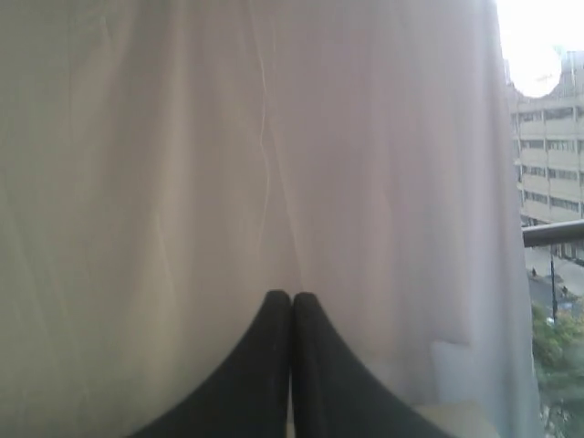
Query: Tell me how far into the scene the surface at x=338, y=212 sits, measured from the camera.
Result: 79.2 cm
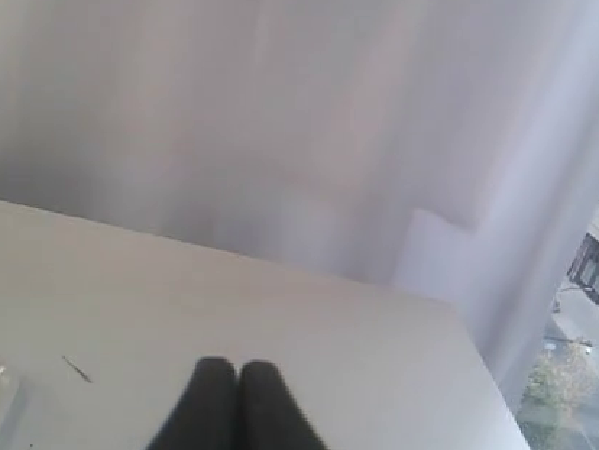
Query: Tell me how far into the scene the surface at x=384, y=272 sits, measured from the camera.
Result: 83.8 cm
